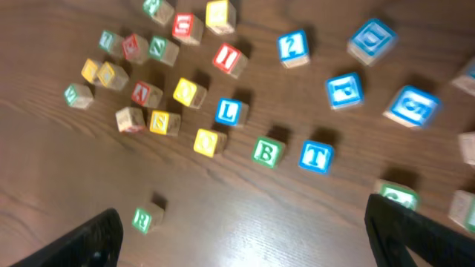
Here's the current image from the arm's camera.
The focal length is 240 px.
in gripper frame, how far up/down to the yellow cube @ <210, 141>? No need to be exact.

Down: 3 inches

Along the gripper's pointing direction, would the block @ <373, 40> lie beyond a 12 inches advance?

No

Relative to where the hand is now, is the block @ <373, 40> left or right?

Right

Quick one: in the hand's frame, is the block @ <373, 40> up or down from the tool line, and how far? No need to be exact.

Up: 2 inches

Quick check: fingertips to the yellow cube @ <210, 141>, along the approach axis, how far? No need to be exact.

8 inches

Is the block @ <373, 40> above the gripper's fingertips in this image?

Yes

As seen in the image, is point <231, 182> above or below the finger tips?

Above

